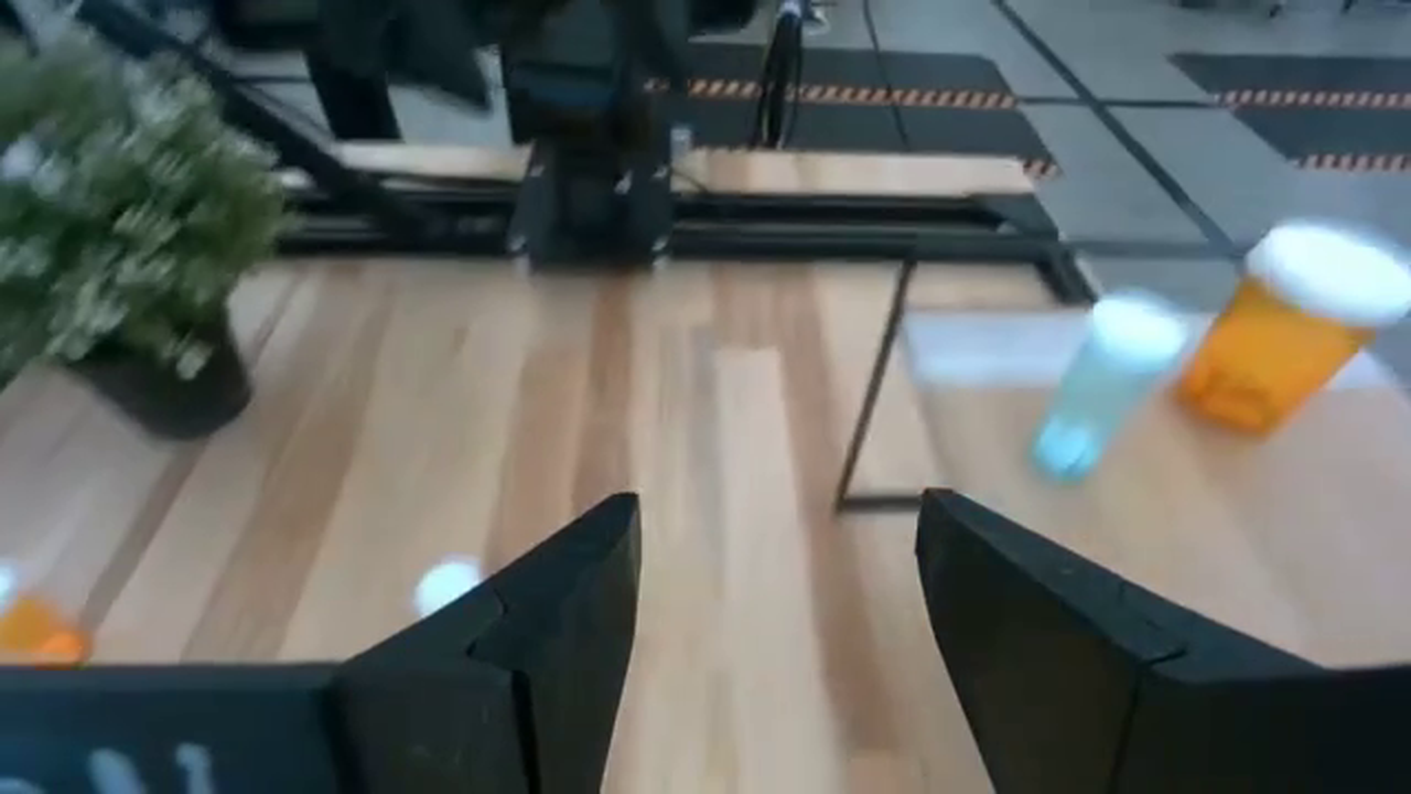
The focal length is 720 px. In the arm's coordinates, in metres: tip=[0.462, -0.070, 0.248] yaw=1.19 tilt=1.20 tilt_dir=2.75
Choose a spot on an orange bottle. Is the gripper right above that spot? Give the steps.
Orange bottle: at (1326, 287)
Where the gripper would land: below the image
Offset right in the image ≈ 0.184 m
Offset up in the image ≈ 0.121 m
Image right, in the arm's axes = (cos(yaw), sin(yaw)) = (cos(1.19), sin(1.19)) = (0.372, 0.928)
Image up, in the arm's axes = (-sin(yaw), cos(yaw)) = (-0.928, 0.372)
Move = offset right × image right + offset up × image up = 0.184 × (0.372, 0.928) + 0.121 × (-0.928, 0.372) = (-0.044, 0.216) m
New position = tip + move = (0.462, -0.070) + (-0.044, 0.216) = (0.418, 0.146) m
Length of the move = √((-0.044)² + 0.216²) = 0.220 m
Lined up (within 0.02 m)? 0.220 ≥ 0.02, so no
